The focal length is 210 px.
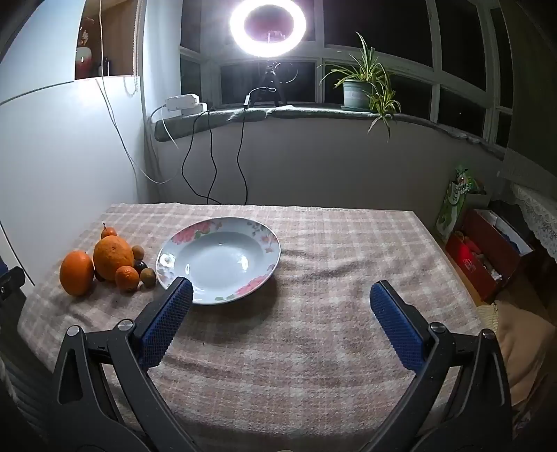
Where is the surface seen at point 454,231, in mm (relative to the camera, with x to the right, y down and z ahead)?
(687, 46, 640)

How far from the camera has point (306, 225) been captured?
393 mm

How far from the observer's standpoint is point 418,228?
372mm

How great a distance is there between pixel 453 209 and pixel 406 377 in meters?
0.76

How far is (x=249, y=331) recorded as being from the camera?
8.26 inches

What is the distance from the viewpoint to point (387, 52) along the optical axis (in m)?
0.97

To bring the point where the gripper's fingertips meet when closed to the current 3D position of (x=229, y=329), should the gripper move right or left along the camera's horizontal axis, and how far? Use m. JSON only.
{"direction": "left", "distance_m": 0.057}

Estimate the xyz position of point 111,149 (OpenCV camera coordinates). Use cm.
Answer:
(-51.7, -21.6, 48.4)

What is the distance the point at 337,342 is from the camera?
0.19 meters

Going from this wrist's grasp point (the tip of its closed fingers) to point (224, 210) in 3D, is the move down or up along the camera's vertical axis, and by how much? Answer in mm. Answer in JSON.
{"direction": "up", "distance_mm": 56}

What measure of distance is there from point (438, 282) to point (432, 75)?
1570 mm

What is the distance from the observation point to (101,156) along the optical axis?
443 mm

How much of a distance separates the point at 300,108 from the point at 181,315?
2.170 feet

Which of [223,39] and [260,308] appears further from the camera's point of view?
[223,39]

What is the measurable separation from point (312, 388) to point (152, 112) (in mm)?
910

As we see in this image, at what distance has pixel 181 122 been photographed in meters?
0.62

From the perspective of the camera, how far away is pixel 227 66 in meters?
1.14

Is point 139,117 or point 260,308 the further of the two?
point 139,117

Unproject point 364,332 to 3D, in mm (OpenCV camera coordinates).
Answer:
(94, 125, 201)

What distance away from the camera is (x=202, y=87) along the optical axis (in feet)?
3.71

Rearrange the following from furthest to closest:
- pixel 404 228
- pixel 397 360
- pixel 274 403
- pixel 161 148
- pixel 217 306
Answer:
1. pixel 161 148
2. pixel 404 228
3. pixel 217 306
4. pixel 397 360
5. pixel 274 403

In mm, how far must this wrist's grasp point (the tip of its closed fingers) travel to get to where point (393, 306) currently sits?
70

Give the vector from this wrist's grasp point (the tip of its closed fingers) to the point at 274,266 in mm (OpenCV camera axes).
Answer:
(-8, 20, 128)

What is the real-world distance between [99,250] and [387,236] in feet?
1.60

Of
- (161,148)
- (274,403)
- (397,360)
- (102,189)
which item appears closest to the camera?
(274,403)

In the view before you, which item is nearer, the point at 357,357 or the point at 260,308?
the point at 357,357

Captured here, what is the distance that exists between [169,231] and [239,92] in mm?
1243
